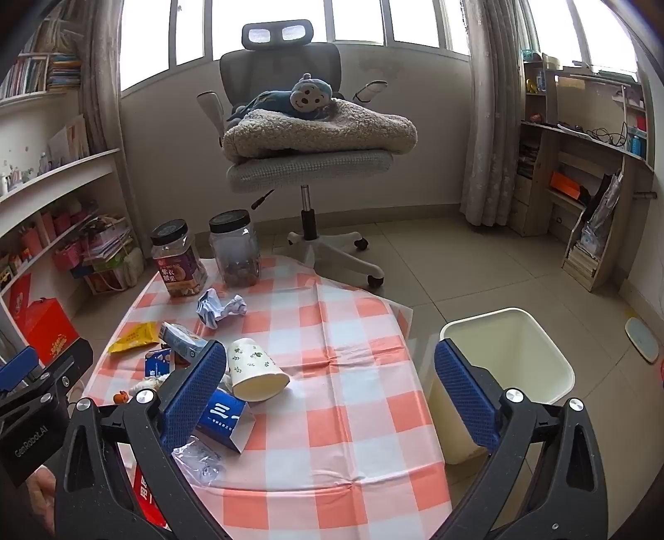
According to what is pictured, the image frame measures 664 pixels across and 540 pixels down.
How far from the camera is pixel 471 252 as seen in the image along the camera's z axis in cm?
115.4

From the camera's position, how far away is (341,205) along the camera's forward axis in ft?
4.79

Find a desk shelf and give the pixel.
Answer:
(581, 166)

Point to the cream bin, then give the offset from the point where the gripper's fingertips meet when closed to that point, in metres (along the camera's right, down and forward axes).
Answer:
(506, 374), offset (0.404, 0.201, 0.328)

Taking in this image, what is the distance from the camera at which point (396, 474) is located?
0.730 ft

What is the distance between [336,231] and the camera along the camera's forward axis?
1453 mm

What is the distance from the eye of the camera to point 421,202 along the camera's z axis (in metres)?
1.50

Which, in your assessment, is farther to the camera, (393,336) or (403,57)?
(403,57)

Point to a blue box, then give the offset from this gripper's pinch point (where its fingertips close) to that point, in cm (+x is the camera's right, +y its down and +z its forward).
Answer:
[226,417], offset (-13.3, 14.5, 13.3)

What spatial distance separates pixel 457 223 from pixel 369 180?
0.62 meters

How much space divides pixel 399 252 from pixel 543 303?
725 mm

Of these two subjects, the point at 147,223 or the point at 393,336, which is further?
the point at 147,223

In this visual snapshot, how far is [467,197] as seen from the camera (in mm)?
1345

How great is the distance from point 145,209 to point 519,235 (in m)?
2.34

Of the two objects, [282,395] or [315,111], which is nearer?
[282,395]

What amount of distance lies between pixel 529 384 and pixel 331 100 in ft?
2.96

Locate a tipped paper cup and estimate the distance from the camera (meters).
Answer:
(255, 369), 0.310 meters

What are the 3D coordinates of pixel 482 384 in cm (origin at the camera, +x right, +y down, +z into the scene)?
(5.3, 3.9, 7.3)

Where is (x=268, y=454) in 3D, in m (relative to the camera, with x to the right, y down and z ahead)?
(-0.080, 0.230, 0.255)

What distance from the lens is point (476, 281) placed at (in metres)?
0.96

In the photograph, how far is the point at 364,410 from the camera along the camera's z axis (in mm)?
308
